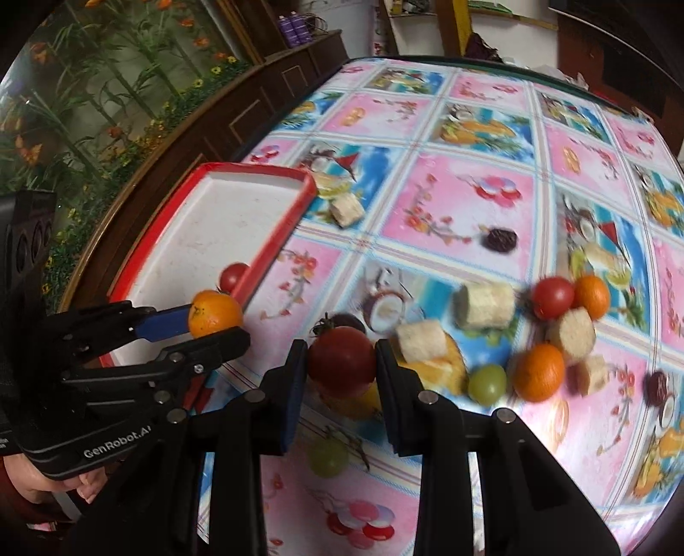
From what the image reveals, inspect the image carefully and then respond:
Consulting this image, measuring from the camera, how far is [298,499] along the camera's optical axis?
133 millimetres

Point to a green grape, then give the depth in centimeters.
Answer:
[487, 383], 12.2 centimeters

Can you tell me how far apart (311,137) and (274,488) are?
0.380 m

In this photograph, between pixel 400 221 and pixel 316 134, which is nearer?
pixel 400 221

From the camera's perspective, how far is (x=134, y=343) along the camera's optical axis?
0.236 meters

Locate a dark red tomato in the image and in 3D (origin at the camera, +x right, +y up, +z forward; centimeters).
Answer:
[341,362], at (0.1, -3.2, 10.3)

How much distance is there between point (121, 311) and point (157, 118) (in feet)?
3.315

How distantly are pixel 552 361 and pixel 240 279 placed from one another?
0.736 feet

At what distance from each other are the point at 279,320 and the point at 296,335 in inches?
0.79

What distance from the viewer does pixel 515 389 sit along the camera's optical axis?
0.391 ft

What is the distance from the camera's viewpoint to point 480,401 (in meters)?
0.123

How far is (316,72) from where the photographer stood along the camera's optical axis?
106.2cm

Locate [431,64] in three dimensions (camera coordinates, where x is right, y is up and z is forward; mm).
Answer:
(189, 443, 373)

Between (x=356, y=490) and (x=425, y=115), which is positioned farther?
(x=425, y=115)

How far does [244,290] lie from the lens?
202 millimetres

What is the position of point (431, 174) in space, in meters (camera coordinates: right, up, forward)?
(0.089, 0.103, 0.226)

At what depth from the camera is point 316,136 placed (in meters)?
0.311

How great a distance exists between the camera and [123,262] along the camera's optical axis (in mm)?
699

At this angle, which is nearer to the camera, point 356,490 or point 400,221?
point 356,490
